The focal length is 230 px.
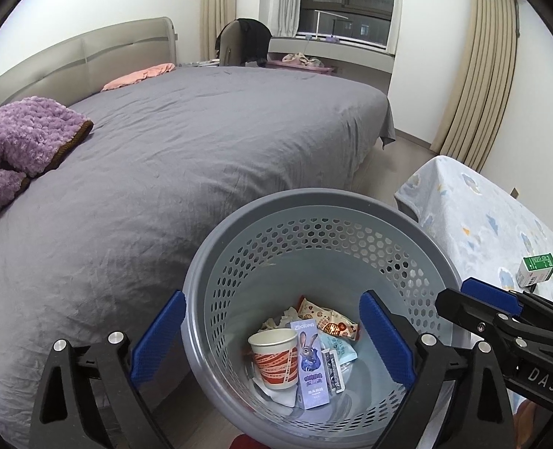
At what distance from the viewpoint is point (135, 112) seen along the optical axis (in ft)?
1.606

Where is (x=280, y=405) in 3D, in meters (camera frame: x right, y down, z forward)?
(0.008, 0.281, 0.269)

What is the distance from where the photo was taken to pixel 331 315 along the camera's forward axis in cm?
36.4

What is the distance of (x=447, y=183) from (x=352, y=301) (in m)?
0.301

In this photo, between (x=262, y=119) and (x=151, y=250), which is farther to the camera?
(x=262, y=119)

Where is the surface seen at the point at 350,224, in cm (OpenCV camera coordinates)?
(9.4, 0.0, 27.8)

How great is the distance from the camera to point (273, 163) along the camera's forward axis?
0.337 metres

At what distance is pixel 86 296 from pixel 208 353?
136 mm

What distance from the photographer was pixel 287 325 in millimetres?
334

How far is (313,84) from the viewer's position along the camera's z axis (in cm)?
79.3

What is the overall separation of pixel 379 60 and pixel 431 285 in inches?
89.87

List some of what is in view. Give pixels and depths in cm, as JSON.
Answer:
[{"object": "purple box", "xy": [310, 365], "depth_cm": 29.8}, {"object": "paper cup", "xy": [274, 358], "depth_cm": 26.5}, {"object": "grey basket", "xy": [236, 237], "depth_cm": 22.5}, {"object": "wrinkled grey sheet", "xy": [207, 137], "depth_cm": 33.2}]

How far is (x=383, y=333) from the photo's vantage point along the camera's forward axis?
8.2cm

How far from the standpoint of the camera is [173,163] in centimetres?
27.2

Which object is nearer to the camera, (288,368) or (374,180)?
(288,368)

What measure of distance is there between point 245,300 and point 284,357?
0.097 meters

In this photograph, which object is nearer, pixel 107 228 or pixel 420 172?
pixel 107 228

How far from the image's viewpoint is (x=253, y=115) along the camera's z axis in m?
0.422
